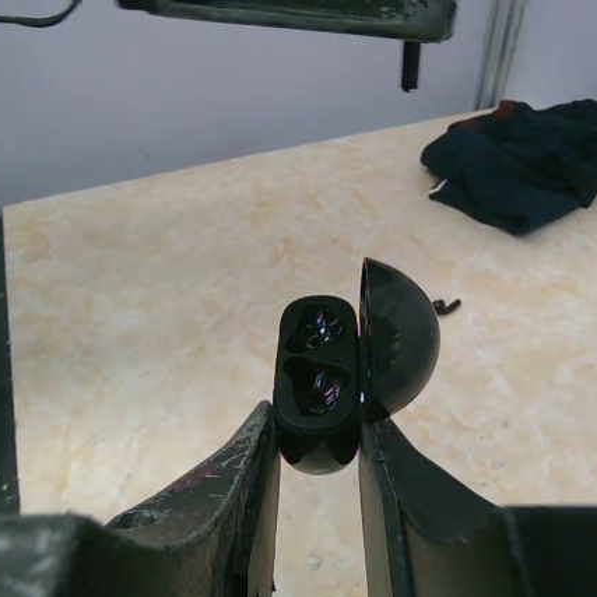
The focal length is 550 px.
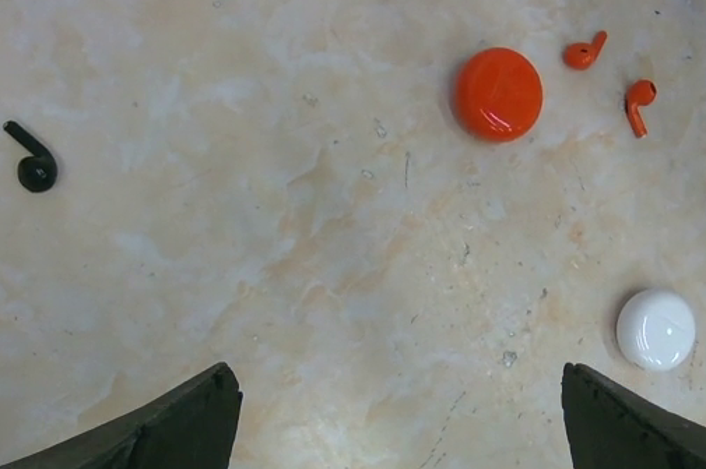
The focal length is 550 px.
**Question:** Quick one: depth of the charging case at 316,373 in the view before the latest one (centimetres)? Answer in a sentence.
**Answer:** The charging case at 316,373 in the view before the latest one has a depth from the camera of 13.2 cm.

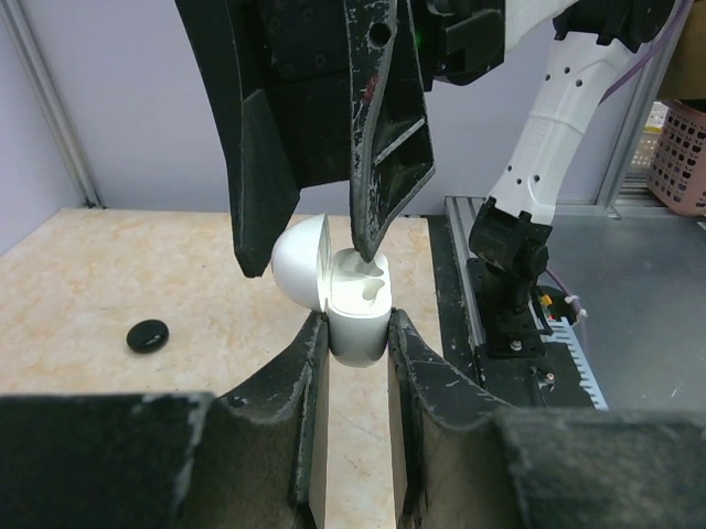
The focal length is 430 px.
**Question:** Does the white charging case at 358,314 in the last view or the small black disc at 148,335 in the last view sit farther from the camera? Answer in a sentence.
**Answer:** As for the white charging case at 358,314 in the last view and the small black disc at 148,335 in the last view, the farther away is the small black disc.

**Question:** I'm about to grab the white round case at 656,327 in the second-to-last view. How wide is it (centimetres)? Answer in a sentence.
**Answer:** The real width of the white round case at 656,327 in the second-to-last view is roughly 4.8 cm.

